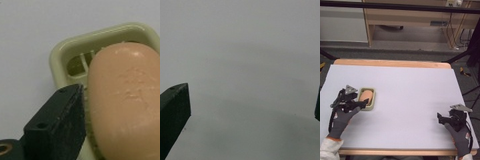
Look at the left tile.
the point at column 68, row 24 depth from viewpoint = 0.243 meters
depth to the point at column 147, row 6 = 0.246 meters
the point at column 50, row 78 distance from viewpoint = 0.210 meters
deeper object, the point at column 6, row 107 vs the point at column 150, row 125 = the point at column 6, row 107
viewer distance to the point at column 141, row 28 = 0.187 meters
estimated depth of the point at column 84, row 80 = 0.186 meters
